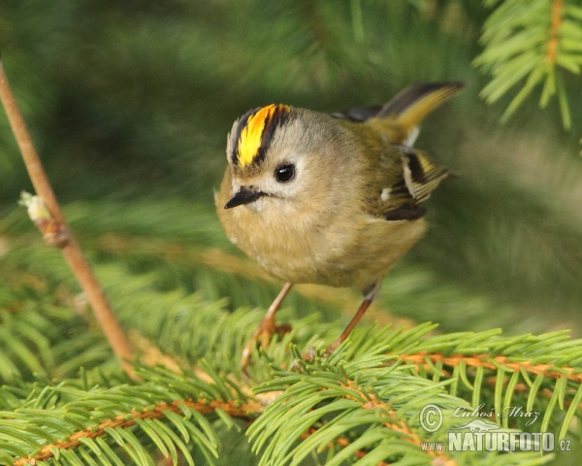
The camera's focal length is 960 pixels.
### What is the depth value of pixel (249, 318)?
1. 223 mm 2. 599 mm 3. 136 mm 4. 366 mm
1

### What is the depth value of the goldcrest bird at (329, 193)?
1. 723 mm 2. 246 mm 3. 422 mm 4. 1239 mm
2

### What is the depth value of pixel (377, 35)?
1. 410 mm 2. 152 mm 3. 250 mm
3

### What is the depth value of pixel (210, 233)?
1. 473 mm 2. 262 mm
2

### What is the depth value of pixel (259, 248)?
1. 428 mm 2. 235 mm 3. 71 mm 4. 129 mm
2

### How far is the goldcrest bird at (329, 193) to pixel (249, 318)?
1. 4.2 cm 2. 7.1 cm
1

